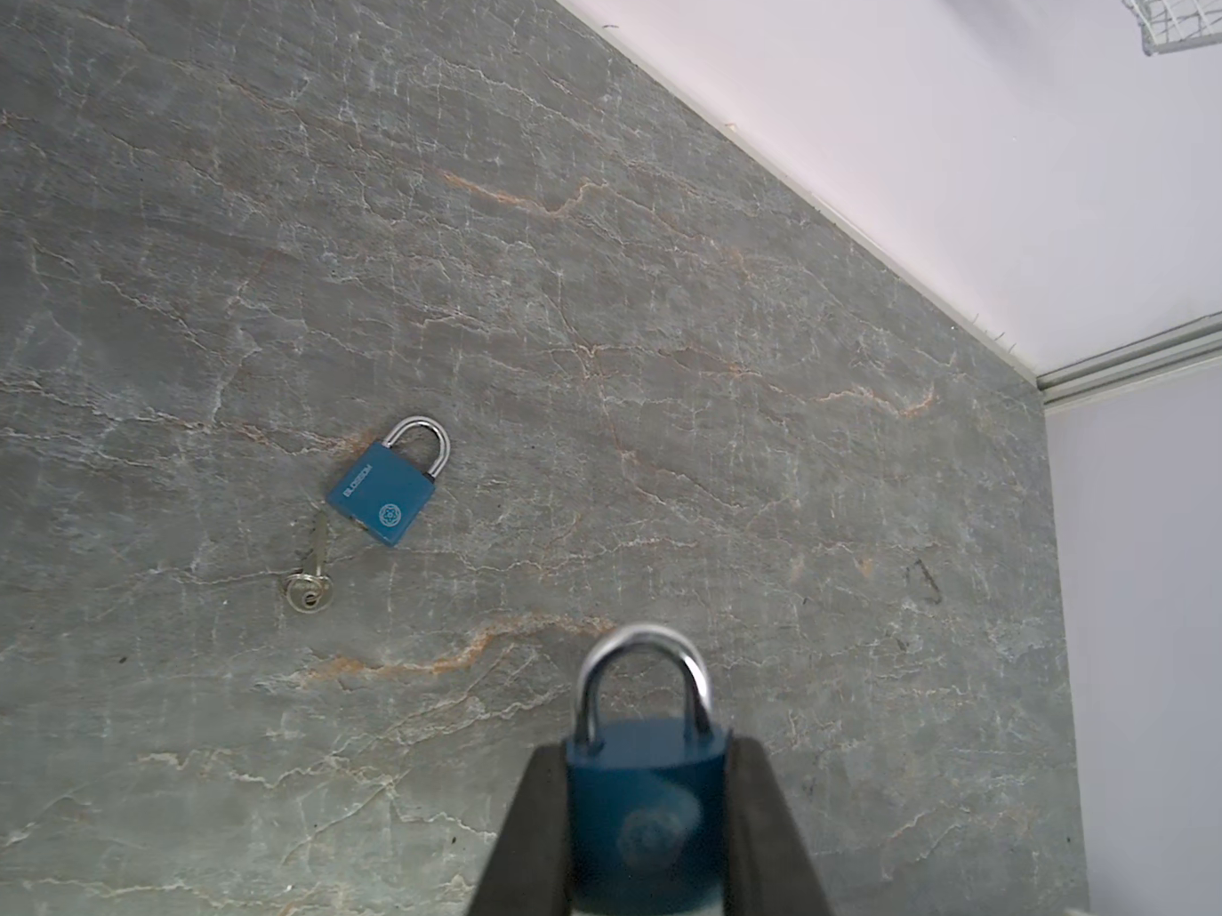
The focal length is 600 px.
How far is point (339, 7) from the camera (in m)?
0.361
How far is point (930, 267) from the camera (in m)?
0.643
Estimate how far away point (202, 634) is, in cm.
25.2
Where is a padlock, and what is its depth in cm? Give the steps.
Pixel: (648, 847)
Endpoints: (567, 770), (724, 770)
Apparent span = 724 - 567 = 157 px
Actual span: about 2.2 cm
Distance = focal length * actual span / apparent span = 600 * 2.2 / 157 = 8.4 cm
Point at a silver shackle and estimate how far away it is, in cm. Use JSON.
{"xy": [636, 639], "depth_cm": 9.0}
